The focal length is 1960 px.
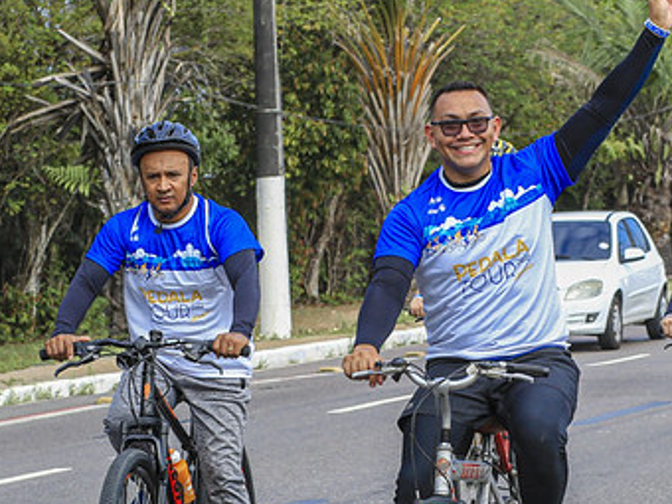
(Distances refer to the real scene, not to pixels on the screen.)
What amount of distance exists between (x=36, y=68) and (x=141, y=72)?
4596mm

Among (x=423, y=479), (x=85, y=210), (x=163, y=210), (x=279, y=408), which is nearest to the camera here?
(x=423, y=479)

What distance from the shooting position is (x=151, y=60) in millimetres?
24893

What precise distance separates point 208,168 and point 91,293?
25.6 metres

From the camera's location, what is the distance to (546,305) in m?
6.25

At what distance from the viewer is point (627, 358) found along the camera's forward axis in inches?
859

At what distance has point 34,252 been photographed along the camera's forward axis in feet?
106

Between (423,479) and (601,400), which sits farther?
(601,400)

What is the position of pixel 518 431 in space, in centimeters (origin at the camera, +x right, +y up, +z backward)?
(56, -55, -602)

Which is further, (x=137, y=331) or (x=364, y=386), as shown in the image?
(x=364, y=386)

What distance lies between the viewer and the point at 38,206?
1258 inches

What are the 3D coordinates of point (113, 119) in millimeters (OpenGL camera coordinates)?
(-2763, 1648, -24625)

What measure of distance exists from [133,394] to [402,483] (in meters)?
1.43

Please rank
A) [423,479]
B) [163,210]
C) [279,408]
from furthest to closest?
1. [279,408]
2. [163,210]
3. [423,479]

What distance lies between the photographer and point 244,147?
111 feet

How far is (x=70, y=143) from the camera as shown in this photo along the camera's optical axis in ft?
98.5

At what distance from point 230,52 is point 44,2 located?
12.5 ft

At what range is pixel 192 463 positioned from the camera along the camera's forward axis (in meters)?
7.32

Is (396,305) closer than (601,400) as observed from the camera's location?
Yes

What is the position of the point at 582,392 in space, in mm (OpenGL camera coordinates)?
(2211, -1262, -17513)

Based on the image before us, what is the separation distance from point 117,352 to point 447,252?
1477mm

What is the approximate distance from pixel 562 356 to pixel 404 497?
0.71 m

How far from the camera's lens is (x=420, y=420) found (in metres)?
5.90
